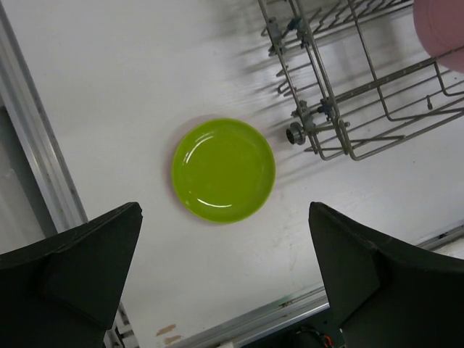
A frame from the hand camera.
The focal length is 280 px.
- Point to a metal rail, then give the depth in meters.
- (36, 144), 0.391 meters
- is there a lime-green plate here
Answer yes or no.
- yes
